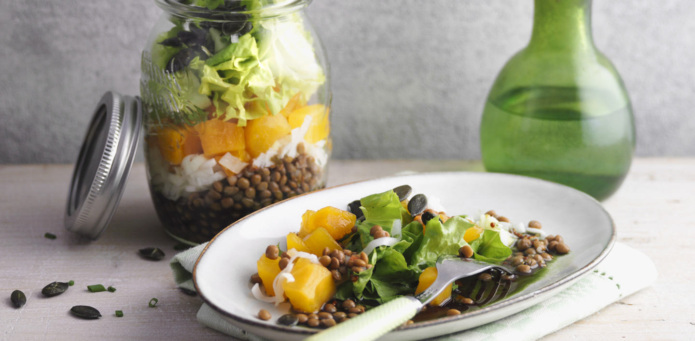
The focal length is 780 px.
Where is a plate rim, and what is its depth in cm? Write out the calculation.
Location: (439, 320)
Edge pixels: (196, 285), (613, 240)
Apparent span = sqrt((613 - 196)**2 + (285 - 240)**2) = 419 px
Physical span ~ 20.9 cm
Depth = focal length * physical span / apparent span = 780 * 20.9 / 419 = 38.9 cm
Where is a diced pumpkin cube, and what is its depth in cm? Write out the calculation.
Location: (309, 286)
Edge pixels: (306, 312), (311, 262)
Apparent span = sqrt((311 - 306)**2 + (312 - 262)**2) = 50 px
Physical span ~ 2.5 cm
Depth = focal length * physical span / apparent span = 780 * 2.5 / 50 = 39.0 cm
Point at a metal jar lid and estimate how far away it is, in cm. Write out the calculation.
Location: (103, 165)
Edge pixels: (82, 233), (125, 96)
Apparent span = sqrt((125 - 82)**2 + (233 - 96)**2) = 144 px
Physical span ~ 8.8 cm
Depth = focal length * physical span / apparent span = 780 * 8.8 / 144 = 47.7 cm
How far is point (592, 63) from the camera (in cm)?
55.1
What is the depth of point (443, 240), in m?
0.42
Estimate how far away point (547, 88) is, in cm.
55.9
